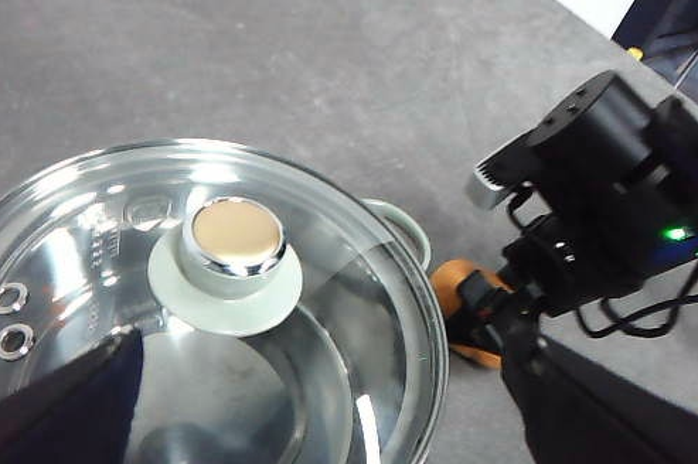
Measured along the approach axis, the fingertips are short of the lid @ (247, 420) by two hundred twenty-eight millimetres.
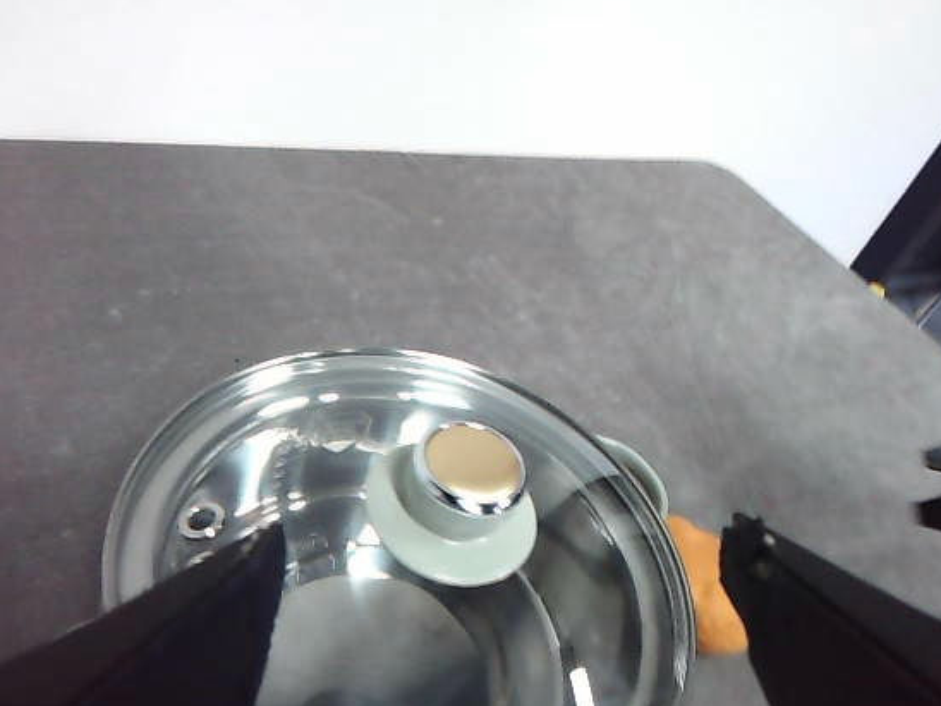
Measured along the approach axis, the fingertips are short of the lid @ (483, 634) by two hundred fifty-one millimetres.
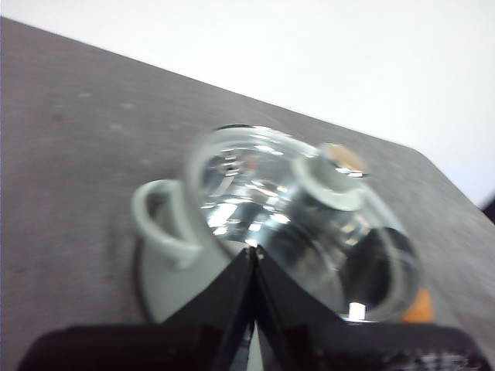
Measured along the approach axis, the fingertips are short of the lid @ (281, 193) by two hundred seventy-seven millimetres.
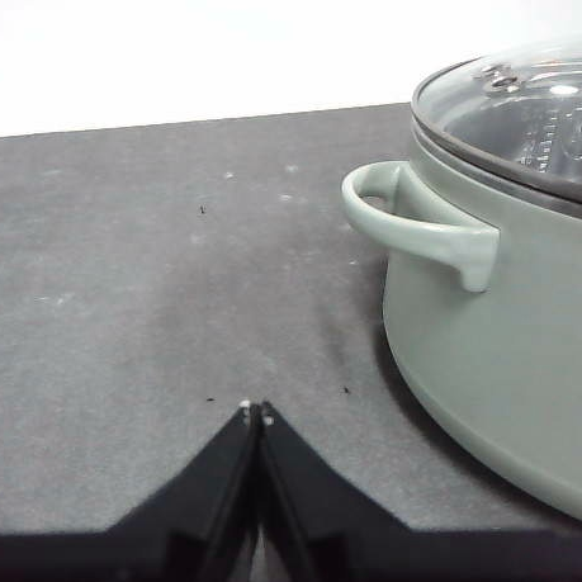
Measured along the approach axis, the fingertips are short of the lid @ (553, 117) by two hundred fourteen millimetres.
